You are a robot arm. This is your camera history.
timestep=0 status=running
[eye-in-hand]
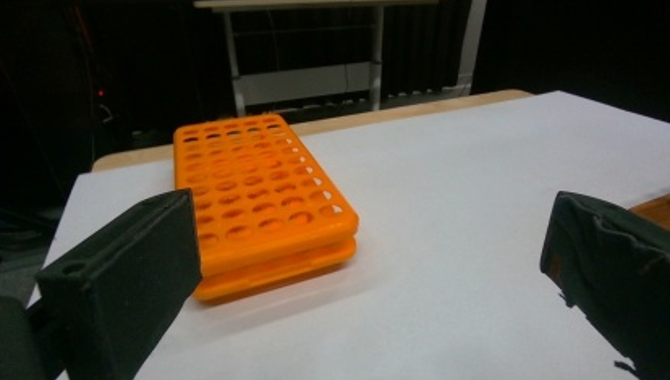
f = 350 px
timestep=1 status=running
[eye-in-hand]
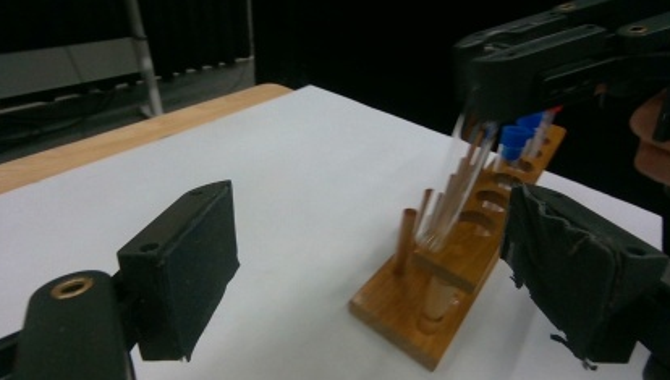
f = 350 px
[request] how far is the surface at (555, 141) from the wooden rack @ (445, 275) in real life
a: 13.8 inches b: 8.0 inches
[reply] b
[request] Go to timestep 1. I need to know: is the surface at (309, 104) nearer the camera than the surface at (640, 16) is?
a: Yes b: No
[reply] b
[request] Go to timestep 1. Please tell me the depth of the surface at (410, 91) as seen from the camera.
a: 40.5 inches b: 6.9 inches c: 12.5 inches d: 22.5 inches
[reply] a
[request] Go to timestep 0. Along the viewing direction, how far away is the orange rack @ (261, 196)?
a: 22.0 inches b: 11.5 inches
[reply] b
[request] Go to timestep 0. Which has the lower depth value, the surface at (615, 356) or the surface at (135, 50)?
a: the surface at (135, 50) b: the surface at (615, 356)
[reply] b
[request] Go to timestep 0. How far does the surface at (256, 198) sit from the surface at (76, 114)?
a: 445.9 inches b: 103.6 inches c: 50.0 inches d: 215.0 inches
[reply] c
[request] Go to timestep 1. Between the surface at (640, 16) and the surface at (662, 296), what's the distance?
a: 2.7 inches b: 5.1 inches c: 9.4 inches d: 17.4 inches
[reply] b
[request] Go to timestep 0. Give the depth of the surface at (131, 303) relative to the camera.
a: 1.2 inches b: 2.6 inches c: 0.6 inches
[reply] b
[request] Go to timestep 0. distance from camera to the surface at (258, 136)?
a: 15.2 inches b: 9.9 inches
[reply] a
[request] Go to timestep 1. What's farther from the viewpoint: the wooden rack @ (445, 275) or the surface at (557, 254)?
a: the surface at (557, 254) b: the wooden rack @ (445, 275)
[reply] b
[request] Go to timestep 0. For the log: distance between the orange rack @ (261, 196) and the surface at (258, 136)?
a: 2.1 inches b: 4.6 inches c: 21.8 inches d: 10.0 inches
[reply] b
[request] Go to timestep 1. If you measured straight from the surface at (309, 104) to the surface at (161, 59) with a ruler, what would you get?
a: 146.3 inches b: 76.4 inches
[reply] b
